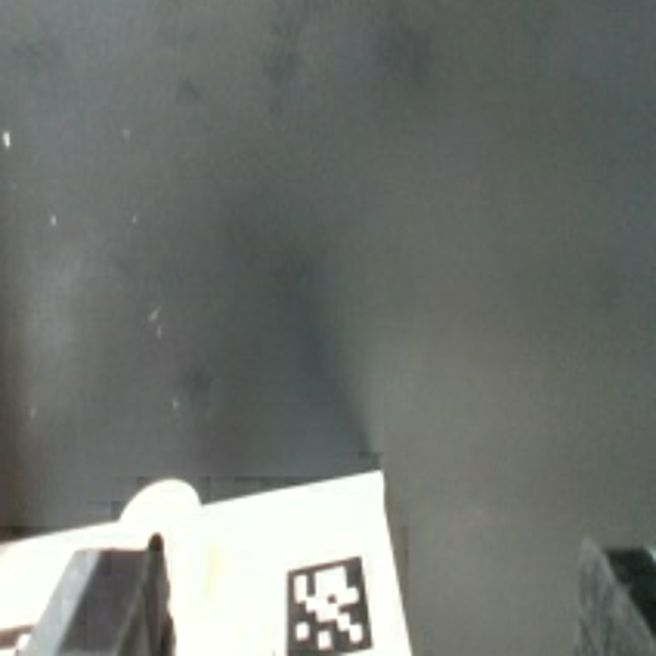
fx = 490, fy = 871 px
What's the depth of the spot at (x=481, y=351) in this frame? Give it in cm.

The depth is 14.2 centimeters.

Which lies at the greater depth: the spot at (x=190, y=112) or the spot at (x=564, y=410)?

The farther one is the spot at (x=564, y=410).

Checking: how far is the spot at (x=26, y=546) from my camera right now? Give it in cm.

Roughly 14.1 centimeters from the viewpoint.

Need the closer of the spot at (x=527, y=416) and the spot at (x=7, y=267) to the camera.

the spot at (x=7, y=267)

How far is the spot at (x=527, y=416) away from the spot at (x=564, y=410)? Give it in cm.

It comes to 1.2 centimeters.

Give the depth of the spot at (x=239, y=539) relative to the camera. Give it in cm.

Depth: 13.7 centimeters.

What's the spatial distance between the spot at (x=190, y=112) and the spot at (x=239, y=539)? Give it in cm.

They're about 6.6 centimeters apart.

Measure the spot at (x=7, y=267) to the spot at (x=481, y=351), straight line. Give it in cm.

12.8 centimeters or so.

